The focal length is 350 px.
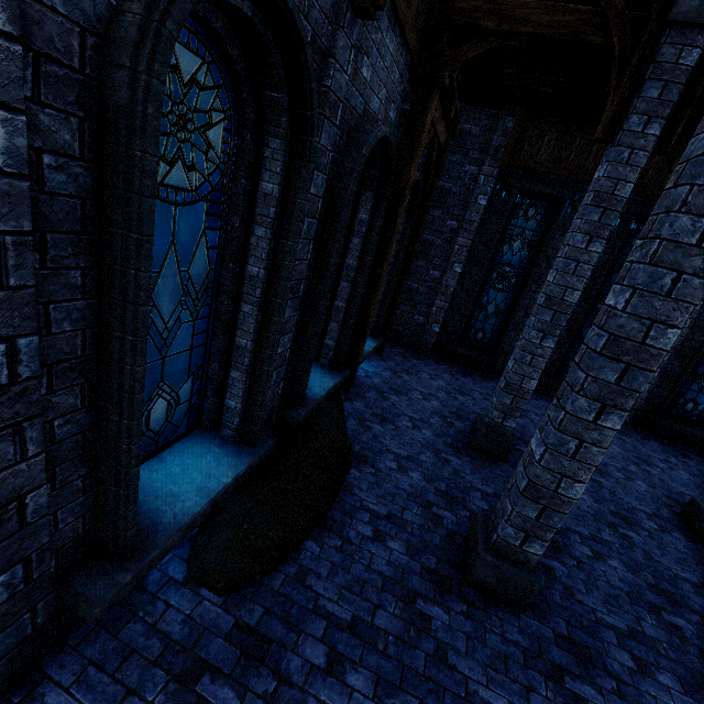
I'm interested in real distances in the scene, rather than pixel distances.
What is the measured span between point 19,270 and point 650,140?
23.3ft

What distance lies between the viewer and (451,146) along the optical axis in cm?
992

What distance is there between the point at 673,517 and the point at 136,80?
9.57 metres

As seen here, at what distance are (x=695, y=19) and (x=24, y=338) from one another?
25.3 feet

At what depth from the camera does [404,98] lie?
5754mm

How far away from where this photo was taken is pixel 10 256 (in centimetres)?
155

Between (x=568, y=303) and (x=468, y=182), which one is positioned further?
(x=468, y=182)

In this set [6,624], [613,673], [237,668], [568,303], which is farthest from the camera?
[568,303]

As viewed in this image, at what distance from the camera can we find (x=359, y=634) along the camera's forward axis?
3.29m

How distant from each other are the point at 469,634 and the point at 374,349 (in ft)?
21.1

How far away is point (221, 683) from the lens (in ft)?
8.91

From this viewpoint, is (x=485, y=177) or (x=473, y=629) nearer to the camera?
(x=473, y=629)

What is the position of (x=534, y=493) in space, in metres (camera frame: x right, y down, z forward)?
(1.87, 1.45, 3.62)

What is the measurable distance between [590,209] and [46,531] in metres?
7.19

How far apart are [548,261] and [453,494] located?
7.76m

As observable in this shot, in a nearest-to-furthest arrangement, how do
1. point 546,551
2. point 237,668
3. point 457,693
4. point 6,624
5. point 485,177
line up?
point 6,624, point 237,668, point 457,693, point 546,551, point 485,177

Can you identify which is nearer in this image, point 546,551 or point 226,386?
point 226,386

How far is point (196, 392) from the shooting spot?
3973 mm

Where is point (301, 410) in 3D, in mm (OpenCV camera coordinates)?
(-771, 907, 5426)

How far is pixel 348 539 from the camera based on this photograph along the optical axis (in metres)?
4.23

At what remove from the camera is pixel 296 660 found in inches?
117

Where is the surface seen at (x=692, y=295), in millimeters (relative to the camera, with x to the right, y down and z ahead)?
(2715, -452, 2807)

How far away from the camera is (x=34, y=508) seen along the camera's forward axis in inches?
82.3
